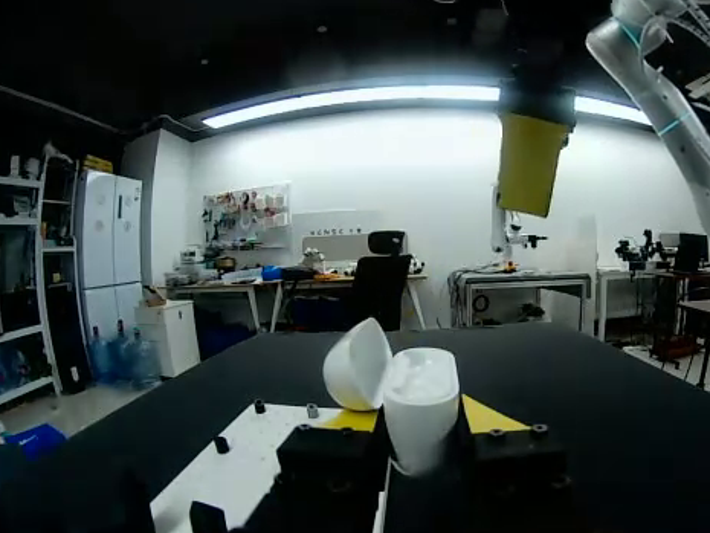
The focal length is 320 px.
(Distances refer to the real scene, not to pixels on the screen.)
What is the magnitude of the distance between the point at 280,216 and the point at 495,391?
321.0 cm

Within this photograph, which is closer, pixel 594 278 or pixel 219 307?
pixel 594 278

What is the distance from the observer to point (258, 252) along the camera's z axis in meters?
3.377

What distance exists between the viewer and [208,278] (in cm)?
307.1

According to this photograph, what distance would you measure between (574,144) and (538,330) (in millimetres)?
3266

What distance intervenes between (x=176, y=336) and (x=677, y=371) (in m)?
4.024

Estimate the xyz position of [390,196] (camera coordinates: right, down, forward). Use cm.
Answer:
(33.1, -69.0, 310.9)

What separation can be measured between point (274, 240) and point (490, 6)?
300.7cm

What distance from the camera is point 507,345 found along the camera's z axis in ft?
1.604

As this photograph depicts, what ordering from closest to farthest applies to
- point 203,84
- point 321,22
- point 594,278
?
point 594,278 < point 321,22 < point 203,84

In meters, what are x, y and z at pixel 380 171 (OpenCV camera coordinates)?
(0.236, -0.949, 3.142)

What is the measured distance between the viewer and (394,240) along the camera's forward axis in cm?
207.6

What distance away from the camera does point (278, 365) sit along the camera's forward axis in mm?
484

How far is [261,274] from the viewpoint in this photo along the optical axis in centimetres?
291.4

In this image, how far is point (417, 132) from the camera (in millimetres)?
3085

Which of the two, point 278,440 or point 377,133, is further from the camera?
point 377,133

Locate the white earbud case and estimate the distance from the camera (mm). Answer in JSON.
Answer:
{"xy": [420, 397], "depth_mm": 100}

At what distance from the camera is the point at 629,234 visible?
8.267ft
